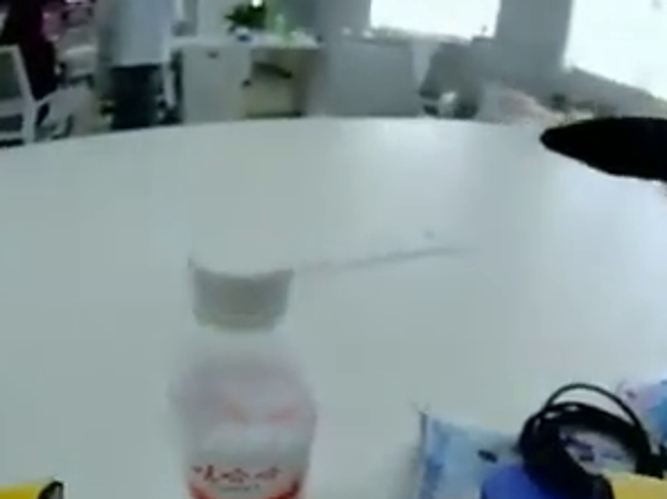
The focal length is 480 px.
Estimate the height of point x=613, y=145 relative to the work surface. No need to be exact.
Measured up from the work surface, point x=613, y=145 is at 22 centimeters.
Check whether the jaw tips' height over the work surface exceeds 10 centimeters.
yep
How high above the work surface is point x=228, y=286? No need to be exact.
Relative to the work surface, the height of point x=228, y=286 is 17 centimeters.
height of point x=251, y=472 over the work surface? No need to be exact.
Measured up from the work surface, point x=251, y=472 is at 10 centimeters.
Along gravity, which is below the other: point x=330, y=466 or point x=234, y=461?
Of point x=330, y=466 and point x=234, y=461, point x=330, y=466 is lower.
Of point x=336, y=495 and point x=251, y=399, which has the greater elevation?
The one that's higher is point x=251, y=399.
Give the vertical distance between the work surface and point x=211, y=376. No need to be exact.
Relative to the work surface, the height of point x=211, y=376 is 14 centimeters.
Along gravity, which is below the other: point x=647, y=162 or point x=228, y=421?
Of point x=647, y=162 and point x=228, y=421, point x=228, y=421 is lower.
